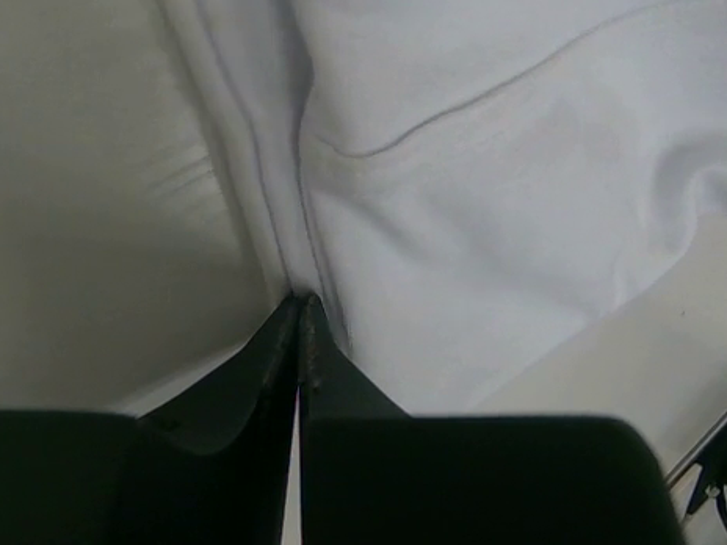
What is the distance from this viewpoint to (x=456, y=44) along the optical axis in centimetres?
14.3

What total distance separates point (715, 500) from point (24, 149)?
2.254 feet

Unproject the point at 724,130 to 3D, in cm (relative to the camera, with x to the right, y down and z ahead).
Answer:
(14.6, -5.8, 25.5)

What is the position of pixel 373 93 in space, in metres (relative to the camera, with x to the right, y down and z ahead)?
(0.002, -0.039, 0.131)

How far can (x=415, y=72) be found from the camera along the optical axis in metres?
0.137

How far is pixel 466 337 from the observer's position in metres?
0.200

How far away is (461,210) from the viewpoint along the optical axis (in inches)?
6.60

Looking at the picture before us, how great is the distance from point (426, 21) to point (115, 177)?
0.245ft

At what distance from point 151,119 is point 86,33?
0.72 inches

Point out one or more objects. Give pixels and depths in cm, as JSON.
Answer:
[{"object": "clothing", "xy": [481, 91], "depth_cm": 15.6}]

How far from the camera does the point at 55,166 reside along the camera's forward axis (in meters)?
0.098

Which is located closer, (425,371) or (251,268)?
(251,268)

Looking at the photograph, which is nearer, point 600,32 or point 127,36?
point 127,36

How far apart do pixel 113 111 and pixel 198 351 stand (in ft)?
0.192

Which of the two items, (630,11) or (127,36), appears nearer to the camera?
(127,36)

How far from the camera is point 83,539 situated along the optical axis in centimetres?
3.0

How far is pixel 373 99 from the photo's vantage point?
132mm

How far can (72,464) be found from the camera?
0.032 meters
